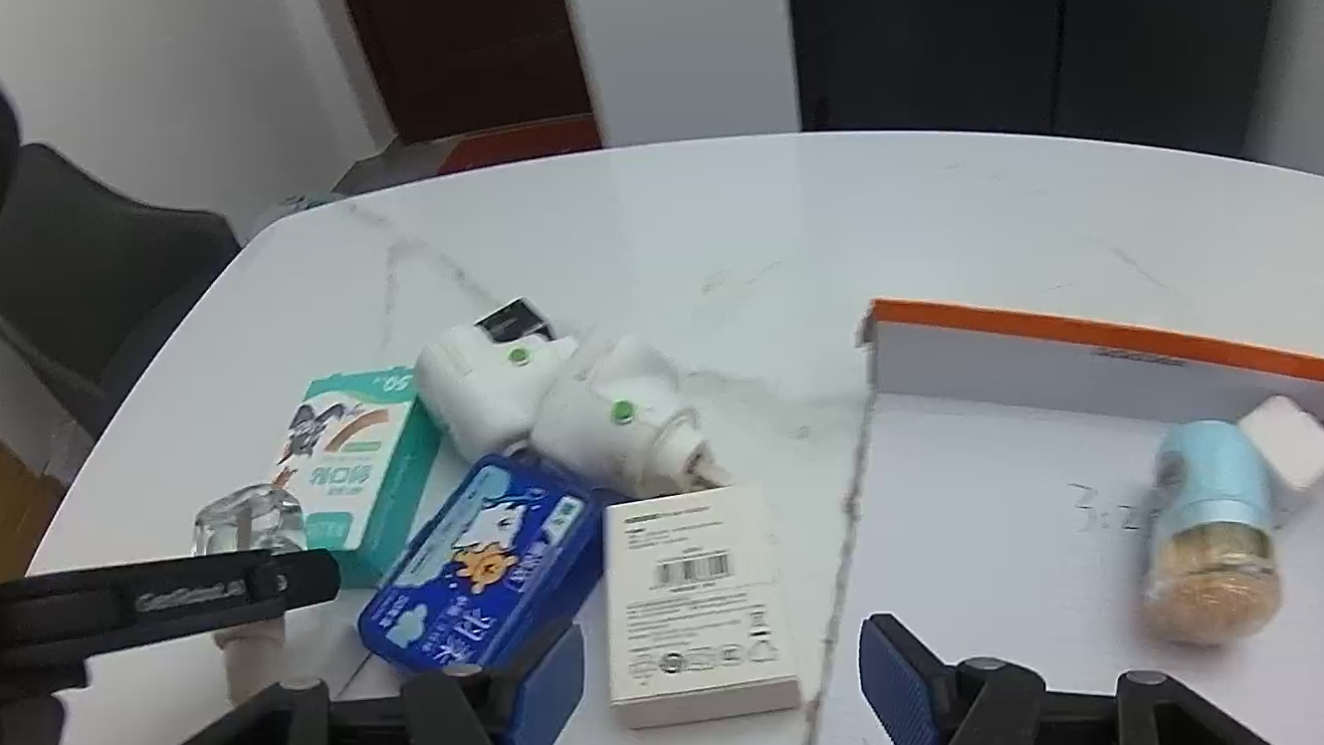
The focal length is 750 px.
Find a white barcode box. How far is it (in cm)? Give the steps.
Pixel: (702, 605)
Edges: (606, 619), (783, 594)
Span in pixels = √((783 − 606)² + (619 − 594)²) = 179 px
Real span ≈ 5.8 cm
Depth = focal length × real span / span in pixels = 750 × 5.8 / 179 = 24.3 cm
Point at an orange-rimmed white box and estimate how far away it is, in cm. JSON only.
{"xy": [1115, 346], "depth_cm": 26.0}
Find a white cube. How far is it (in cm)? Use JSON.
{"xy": [1289, 445], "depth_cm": 22.9}
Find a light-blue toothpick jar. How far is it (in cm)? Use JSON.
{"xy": [1214, 545], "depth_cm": 19.8}
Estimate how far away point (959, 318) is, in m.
0.272
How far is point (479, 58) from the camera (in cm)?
196.6
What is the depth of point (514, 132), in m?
2.145
